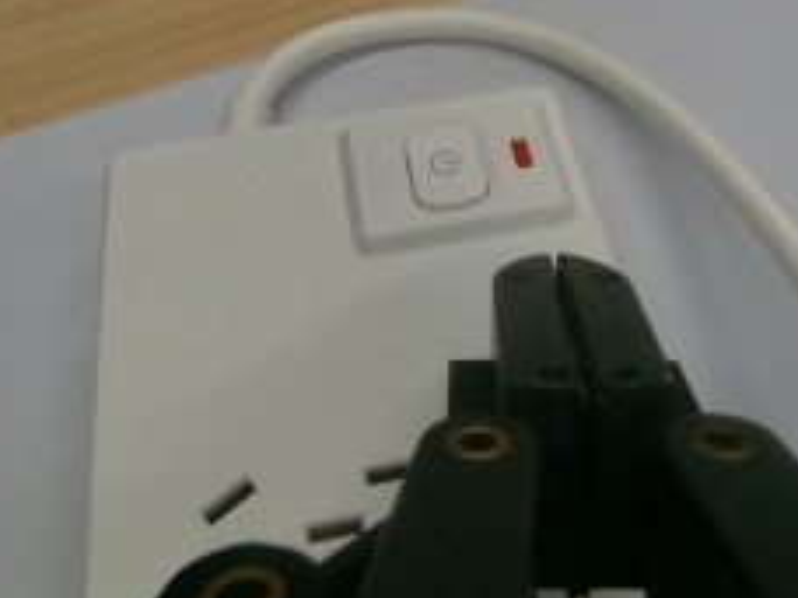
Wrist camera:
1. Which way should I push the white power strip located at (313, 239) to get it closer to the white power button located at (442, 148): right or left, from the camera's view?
right
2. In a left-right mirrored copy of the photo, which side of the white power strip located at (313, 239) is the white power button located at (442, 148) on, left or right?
left
